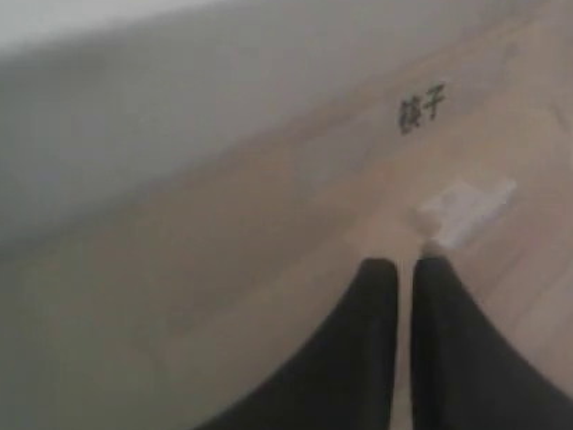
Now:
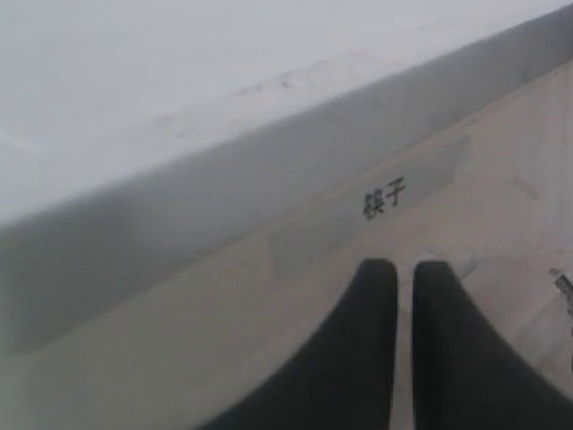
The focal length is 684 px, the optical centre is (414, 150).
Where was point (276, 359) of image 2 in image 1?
[292, 314]
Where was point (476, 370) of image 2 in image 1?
on the gripper
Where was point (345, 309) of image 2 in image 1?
on the gripper
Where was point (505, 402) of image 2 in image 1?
on the gripper
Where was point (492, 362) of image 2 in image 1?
on the gripper
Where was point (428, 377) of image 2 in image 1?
on the gripper
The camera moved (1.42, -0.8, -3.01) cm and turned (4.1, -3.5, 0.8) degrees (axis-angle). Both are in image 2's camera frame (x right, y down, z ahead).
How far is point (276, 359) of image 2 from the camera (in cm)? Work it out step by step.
Match in image 1: (292, 314)
Lens distortion: small
Corrected for the turn = (292, 314) rotated by (-4.1, 3.5, -0.8) degrees = (335, 366)
Parallax in x = 335 - 276 = 59 px
Pixels from centre = 335 - 414 = -79 px
Depth = (focal length × move right - pixels from centre × move ahead) / parallax = (684 × 1.42 - (-79) × (-3.01)) / 59 = (971.28 - 237.79) / 59 = 733.49 / 59 = 12.4 cm
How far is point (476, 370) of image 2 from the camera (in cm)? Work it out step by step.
Match in image 1: it moves with the camera, so can't triangulate
Depth ≈ 7.7 cm
